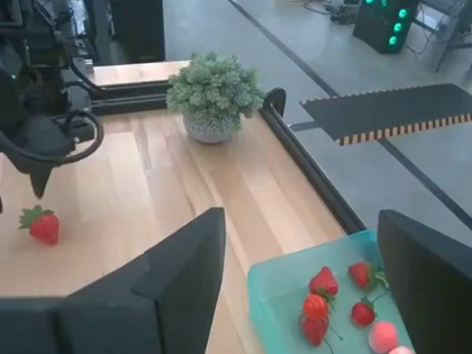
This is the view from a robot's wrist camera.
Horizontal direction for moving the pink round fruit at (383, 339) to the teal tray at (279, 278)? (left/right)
left

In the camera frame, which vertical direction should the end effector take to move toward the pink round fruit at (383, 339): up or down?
down

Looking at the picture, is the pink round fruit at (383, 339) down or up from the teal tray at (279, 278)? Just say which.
down

